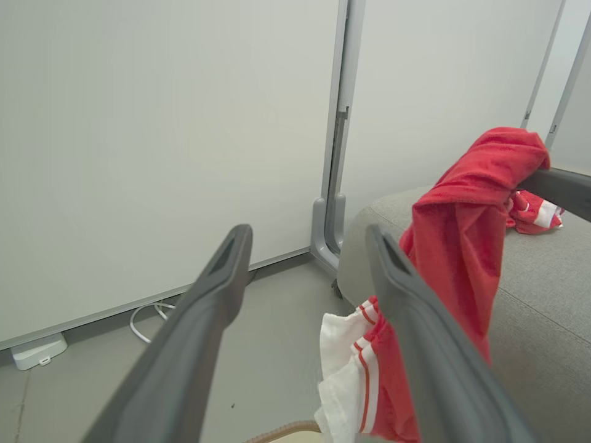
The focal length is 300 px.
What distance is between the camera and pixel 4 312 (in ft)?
1.95

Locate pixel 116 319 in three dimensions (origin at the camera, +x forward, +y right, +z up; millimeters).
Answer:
(779, -446, -244)

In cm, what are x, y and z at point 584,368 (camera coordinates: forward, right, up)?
(30.6, 32.7, -16.8)

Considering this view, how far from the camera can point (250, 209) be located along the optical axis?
0.78m

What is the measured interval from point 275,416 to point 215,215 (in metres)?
0.45

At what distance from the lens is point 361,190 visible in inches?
38.00

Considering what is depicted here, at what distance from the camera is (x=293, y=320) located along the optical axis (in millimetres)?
789

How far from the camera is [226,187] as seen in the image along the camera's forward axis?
0.72 meters

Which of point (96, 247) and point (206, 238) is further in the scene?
point (206, 238)

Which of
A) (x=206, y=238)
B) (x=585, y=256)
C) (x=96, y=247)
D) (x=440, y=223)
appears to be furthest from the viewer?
(x=206, y=238)

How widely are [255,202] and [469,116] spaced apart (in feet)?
2.93

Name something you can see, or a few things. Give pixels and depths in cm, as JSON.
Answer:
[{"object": "hanging red garment", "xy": [466, 234], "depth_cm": 16.4}]

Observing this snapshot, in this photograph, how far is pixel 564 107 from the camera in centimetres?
117.3

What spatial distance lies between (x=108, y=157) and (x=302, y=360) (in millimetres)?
576

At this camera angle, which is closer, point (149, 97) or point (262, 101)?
point (149, 97)

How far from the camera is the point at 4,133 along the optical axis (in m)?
0.48

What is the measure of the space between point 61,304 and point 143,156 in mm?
355

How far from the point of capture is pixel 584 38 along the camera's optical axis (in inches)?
41.08
